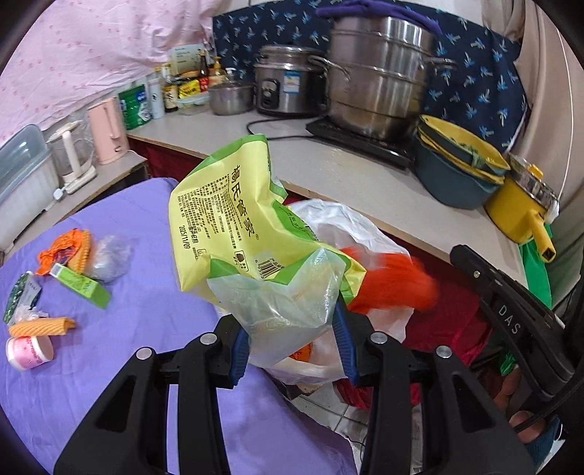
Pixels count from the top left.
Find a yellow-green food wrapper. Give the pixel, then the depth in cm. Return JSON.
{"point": [223, 222], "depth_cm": 10.0}

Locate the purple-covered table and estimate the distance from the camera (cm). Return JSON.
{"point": [146, 300], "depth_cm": 25.5}

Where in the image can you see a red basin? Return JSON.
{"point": null}

